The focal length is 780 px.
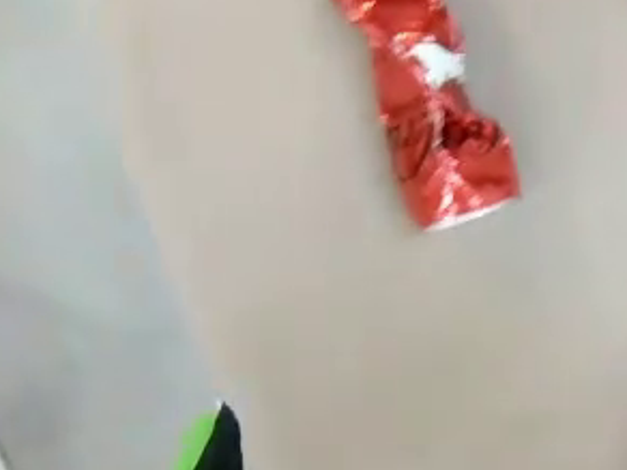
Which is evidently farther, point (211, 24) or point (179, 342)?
point (179, 342)

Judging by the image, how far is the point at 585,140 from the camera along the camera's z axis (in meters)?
0.36

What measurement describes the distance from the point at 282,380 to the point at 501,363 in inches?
4.49

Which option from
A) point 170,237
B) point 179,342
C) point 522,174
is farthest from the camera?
point 179,342

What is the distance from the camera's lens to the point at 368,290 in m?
0.39

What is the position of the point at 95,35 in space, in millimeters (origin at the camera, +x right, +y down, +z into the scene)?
(-126, -113, 425)

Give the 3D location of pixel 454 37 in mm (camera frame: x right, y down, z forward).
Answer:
(64, -91, 347)

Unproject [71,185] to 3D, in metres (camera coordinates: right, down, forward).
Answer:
(-0.453, -0.092, 1.412)

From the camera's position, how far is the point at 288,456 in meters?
0.41

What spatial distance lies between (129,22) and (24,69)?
1135mm

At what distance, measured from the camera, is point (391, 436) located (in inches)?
15.39

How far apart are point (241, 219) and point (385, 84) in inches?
4.35

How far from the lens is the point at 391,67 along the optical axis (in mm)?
338

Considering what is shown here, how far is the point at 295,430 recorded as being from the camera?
0.40m

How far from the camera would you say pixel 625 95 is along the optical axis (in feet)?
1.17

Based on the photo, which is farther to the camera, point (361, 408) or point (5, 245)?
point (5, 245)

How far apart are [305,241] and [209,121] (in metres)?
0.08

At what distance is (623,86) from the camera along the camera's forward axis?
1.170 feet

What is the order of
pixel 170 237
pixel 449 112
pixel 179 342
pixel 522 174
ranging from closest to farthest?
pixel 449 112, pixel 522 174, pixel 170 237, pixel 179 342

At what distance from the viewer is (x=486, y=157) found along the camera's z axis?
0.33 m

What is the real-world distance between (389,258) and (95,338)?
1.13 m

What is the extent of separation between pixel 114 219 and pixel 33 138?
241mm
